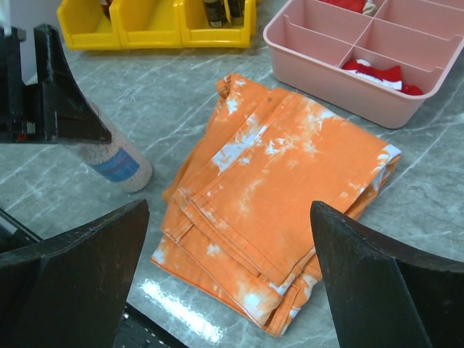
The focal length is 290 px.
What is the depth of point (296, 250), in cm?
31.9
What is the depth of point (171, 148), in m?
0.450
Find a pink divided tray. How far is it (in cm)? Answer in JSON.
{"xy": [313, 36], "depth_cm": 41.6}
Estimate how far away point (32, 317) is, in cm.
6.9
